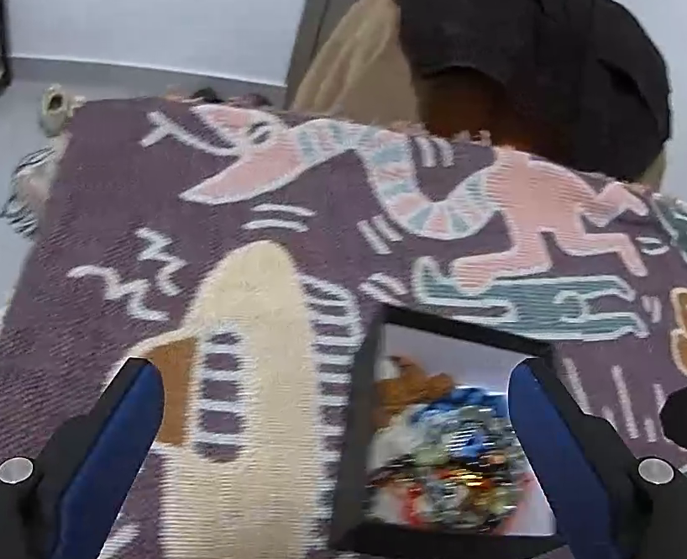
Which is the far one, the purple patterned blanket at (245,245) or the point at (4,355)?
purple patterned blanket at (245,245)
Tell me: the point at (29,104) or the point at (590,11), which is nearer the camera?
point at (590,11)
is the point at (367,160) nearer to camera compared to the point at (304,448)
nope
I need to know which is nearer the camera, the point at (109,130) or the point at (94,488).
point at (94,488)
